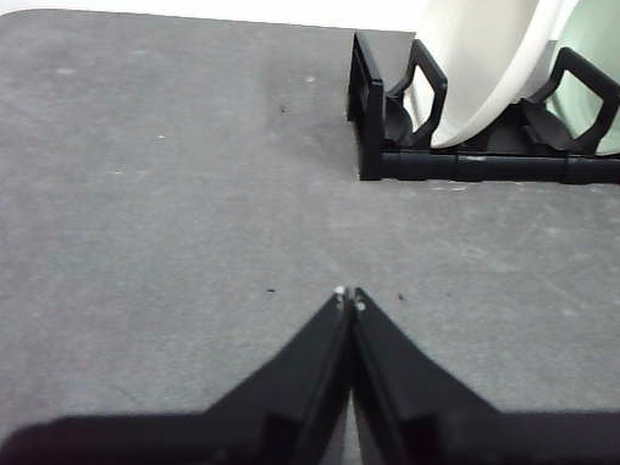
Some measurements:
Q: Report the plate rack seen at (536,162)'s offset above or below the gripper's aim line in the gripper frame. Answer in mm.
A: Down: 56 millimeters.
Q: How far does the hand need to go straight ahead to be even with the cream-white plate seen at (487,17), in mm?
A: 358 millimeters.
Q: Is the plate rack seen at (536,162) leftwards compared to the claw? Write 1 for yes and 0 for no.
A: 0
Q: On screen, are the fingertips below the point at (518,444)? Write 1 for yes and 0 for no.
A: 0.
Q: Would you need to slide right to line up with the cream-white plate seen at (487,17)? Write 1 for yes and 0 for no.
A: 1
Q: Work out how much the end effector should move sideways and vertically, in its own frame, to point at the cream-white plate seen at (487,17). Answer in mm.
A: Right: 112 millimeters, up: 49 millimeters.
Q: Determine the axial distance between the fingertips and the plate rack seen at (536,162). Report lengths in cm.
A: 29.8 centimeters.
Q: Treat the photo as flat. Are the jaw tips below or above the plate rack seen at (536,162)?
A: Below.
